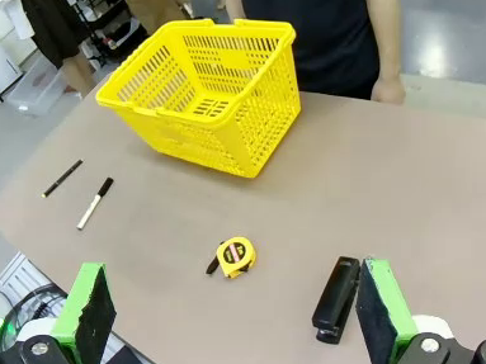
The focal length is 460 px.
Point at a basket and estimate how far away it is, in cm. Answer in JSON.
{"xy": [207, 91], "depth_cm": 106.1}
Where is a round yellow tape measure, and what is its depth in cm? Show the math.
Pixel: (235, 256)
Edges: (226, 274), (245, 237)
Span in pixels = sqrt((245 - 226)^2 + (274 - 237)^2) = 42 px
Physical span: about 6.7 cm
Depth = focal length * physical span / span in pixels = 460 * 6.7 / 42 = 73.4 cm
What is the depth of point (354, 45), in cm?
99.7
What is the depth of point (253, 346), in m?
0.600
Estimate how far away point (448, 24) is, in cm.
237.3
